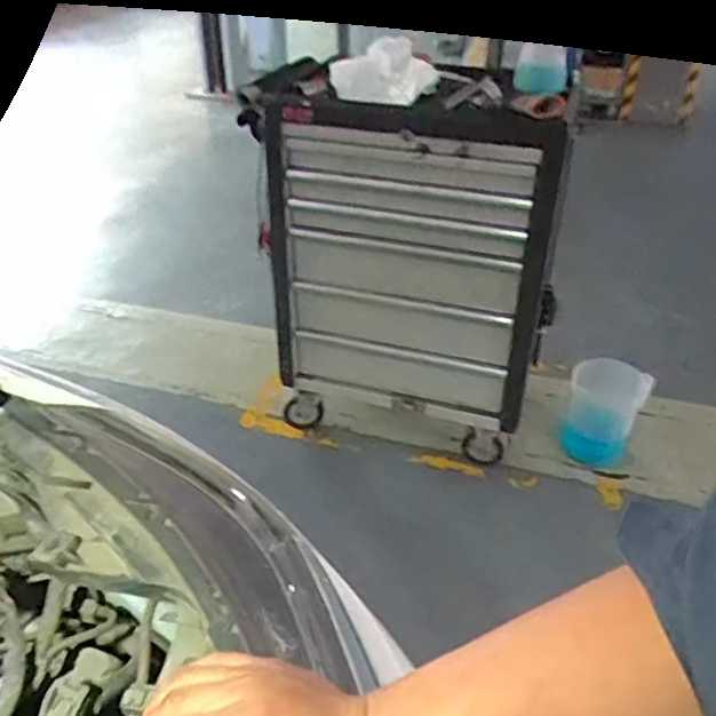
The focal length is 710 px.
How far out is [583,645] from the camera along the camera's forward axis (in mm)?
364

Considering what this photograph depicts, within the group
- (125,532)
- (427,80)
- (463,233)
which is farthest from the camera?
(463,233)

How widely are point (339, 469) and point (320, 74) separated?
1.043 m

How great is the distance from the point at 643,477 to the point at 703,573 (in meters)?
1.816

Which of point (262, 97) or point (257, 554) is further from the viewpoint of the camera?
point (262, 97)

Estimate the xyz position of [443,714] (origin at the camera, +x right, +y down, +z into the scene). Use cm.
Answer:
(4.7, 19.7, 39.4)

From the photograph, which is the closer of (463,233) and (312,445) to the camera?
(463,233)

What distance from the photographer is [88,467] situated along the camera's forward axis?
23.50 inches

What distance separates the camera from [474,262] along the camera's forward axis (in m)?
1.633

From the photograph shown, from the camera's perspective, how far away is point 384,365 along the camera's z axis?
188.0 centimetres

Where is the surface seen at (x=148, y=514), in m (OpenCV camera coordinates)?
(-0.166, 0.124, 0.565)

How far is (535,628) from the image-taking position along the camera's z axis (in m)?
0.396

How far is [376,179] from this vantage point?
5.078 feet

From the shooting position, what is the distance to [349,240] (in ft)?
5.474

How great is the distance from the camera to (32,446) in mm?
616

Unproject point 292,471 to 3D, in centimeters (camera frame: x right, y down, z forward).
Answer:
(-18.9, 32.7, 204.7)

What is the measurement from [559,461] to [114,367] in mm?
1346

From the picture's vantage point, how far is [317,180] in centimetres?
159.3

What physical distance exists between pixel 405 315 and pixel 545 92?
678 millimetres

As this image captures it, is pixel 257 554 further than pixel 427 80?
No

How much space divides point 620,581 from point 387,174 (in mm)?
1257

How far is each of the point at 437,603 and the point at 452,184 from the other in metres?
0.944

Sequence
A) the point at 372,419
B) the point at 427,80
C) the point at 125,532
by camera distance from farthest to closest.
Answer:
the point at 372,419 → the point at 427,80 → the point at 125,532
